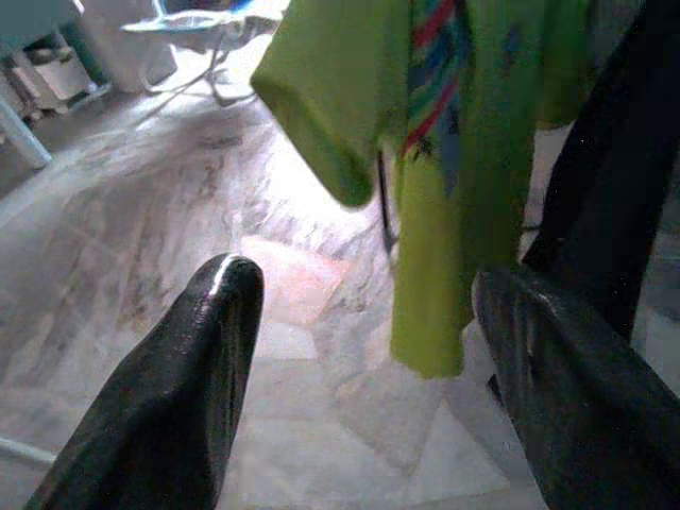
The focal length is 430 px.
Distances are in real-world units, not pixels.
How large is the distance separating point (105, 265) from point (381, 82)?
1091 millimetres

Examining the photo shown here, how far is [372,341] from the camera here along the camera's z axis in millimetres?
875

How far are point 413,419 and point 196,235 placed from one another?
749 millimetres

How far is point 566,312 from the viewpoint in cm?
7.0

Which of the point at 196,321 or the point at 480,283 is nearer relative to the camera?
the point at 196,321

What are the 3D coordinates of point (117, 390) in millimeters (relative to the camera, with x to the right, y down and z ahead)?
(-31, 19, 59)

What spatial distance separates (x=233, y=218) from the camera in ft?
3.94

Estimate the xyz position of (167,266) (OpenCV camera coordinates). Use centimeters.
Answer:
(-44.9, 3.0, 110.3)

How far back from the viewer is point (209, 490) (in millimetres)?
69

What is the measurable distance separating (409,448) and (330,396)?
0.561 feet

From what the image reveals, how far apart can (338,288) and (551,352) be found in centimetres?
91.3

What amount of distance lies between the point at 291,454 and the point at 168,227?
741 mm

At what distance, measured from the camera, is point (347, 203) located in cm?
27.0

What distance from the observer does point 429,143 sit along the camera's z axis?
1.085 feet

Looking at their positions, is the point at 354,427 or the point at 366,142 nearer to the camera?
the point at 366,142

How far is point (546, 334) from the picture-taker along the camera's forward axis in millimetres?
70

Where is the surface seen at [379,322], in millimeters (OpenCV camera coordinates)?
(79, 142, 900)

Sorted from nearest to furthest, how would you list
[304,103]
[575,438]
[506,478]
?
[575,438] < [304,103] < [506,478]

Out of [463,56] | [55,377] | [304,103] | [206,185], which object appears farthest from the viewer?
[206,185]

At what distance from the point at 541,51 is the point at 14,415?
1.11 metres

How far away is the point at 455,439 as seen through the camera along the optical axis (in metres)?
0.73

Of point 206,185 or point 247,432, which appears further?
point 206,185

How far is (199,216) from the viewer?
4.031 ft
